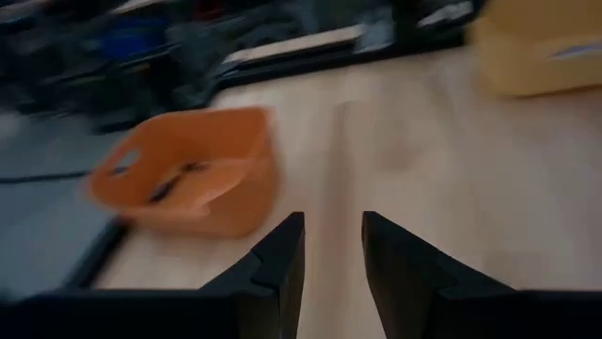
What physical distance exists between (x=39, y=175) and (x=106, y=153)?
0.599 metres

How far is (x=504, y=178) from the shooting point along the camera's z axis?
28.8cm

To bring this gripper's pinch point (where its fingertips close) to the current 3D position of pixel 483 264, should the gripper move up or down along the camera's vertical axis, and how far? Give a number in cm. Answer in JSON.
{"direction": "down", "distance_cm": 5.3}

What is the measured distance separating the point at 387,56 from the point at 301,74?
0.154 metres

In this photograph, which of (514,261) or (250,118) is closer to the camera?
(514,261)

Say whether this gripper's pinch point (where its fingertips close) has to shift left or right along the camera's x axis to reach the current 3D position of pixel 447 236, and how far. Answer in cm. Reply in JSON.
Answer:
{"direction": "right", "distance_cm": 11.5}

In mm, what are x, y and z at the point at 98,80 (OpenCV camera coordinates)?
(-1657, -742, 2439)

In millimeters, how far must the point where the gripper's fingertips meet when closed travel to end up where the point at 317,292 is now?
170

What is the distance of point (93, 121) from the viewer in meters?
2.718

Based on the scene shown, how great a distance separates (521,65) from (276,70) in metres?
0.380

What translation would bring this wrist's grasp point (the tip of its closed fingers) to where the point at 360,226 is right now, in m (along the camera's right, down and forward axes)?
(0.046, 0.033, 0.184)

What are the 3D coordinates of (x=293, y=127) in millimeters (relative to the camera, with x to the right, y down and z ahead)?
(-13, -65, 445)

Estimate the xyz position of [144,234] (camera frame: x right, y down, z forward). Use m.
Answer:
(-0.192, 0.076, 0.367)

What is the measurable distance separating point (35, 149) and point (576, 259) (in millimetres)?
3829

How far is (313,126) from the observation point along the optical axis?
434 millimetres

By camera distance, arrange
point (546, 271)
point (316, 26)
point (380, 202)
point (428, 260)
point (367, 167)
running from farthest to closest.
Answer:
point (316, 26)
point (367, 167)
point (380, 202)
point (546, 271)
point (428, 260)

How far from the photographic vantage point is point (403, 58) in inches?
19.80

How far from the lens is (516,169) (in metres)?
0.292

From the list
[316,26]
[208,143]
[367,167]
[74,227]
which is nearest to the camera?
[367,167]

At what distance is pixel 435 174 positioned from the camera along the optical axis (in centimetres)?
31.4

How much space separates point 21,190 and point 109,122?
822 mm

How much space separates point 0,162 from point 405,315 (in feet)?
13.167

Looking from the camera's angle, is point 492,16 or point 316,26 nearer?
point 492,16

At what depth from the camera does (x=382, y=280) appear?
85 mm

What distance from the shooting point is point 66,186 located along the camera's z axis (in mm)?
2212

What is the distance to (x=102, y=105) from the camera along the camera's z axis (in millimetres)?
2611
